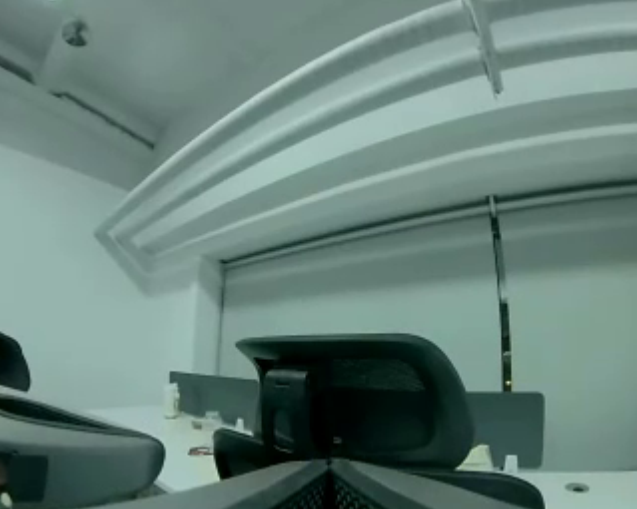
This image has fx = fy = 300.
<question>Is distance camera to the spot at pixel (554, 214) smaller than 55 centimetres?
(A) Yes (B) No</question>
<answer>(B) No</answer>
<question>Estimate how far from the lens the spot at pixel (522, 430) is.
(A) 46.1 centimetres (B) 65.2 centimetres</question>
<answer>(B) 65.2 centimetres</answer>
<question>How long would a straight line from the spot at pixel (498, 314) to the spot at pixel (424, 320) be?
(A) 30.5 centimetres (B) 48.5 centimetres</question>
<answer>(A) 30.5 centimetres</answer>
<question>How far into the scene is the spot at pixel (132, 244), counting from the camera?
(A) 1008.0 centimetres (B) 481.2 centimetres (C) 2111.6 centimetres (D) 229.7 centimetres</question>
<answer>(D) 229.7 centimetres</answer>
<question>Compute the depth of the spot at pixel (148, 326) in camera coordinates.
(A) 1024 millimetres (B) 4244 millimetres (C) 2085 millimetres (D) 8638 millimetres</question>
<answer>(C) 2085 millimetres</answer>
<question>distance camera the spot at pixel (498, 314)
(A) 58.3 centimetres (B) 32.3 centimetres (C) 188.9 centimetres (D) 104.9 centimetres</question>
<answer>(D) 104.9 centimetres</answer>
